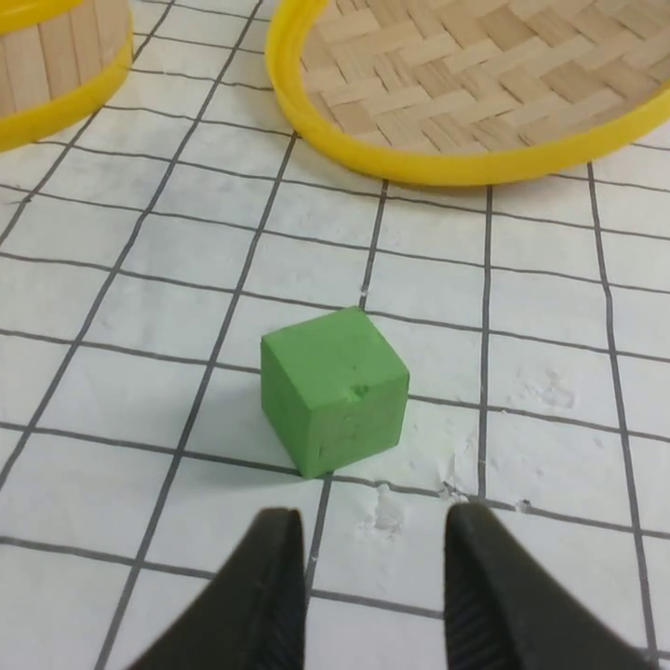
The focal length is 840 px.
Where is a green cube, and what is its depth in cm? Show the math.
Location: (333, 390)
Opposite edges: (307, 320), (363, 459)
Apparent span = √((363 - 307)² + (459 - 320)²) = 150 px
Physical span ≈ 4.7 cm
Distance = focal length × physical span / apparent span = 840 × 4.7 / 150 = 26.3 cm
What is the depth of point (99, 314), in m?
0.312
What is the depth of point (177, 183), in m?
0.373
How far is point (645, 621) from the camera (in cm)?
23.9
